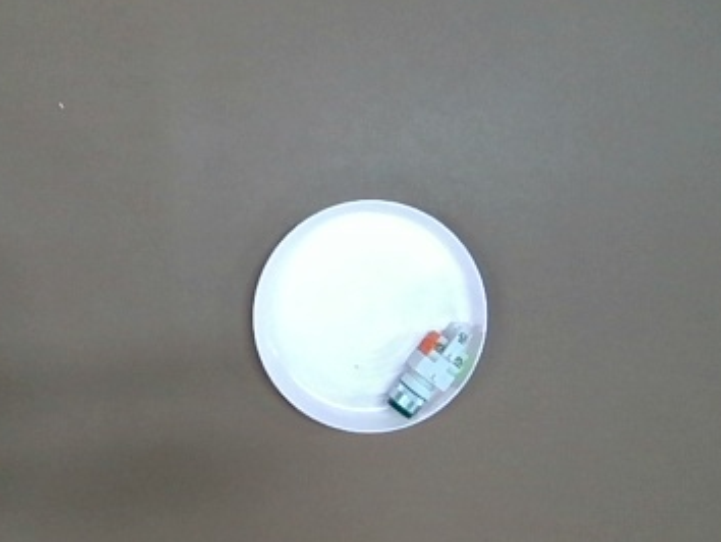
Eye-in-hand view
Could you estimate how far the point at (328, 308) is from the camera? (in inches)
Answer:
25.1
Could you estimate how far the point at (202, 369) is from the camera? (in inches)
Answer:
24.9
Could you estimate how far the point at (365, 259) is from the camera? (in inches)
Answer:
25.1
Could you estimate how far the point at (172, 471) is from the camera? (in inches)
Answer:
24.9
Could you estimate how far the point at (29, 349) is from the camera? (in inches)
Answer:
24.3
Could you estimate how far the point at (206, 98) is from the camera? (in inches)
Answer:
24.5
